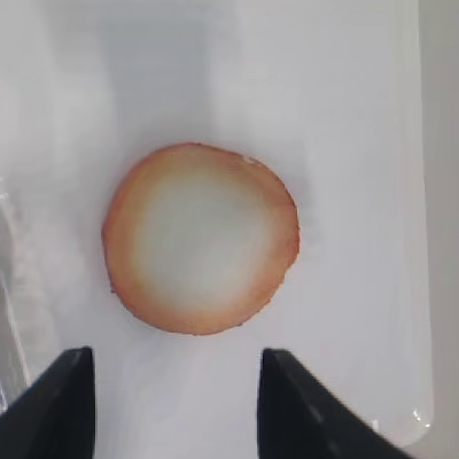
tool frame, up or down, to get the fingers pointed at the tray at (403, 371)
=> down
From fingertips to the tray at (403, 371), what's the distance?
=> about 256 millimeters
